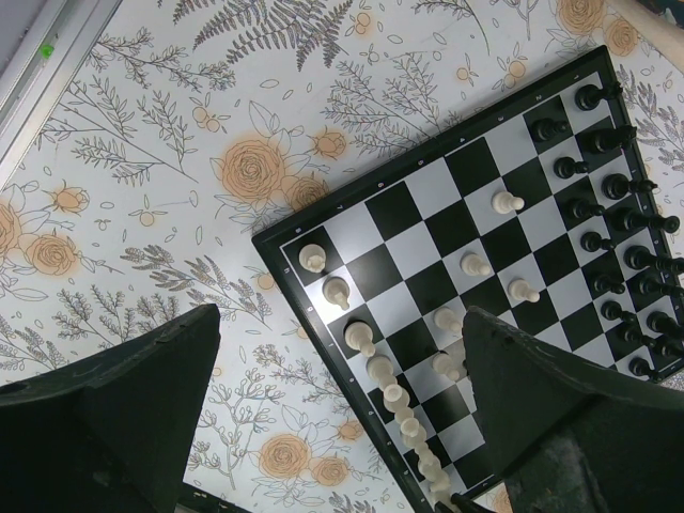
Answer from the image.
Suppose the picture is spun 180°: on which side of the small round-headed cream-white pawn seen at (312, 255) does the white pawn seen at (521, 291) land, left or right?
Options: left | right
left
In the camera image, is it false that the tiny cream-white pawn seen at (504, 202) isn't on the small round-headed cream-white pawn seen at (312, 255)'s right?
Options: no | yes
yes
Which way must the camera pan, left or right, for the tiny cream-white pawn seen at (504, 202) to arrive at the middle of the frame?
Options: right | left
right
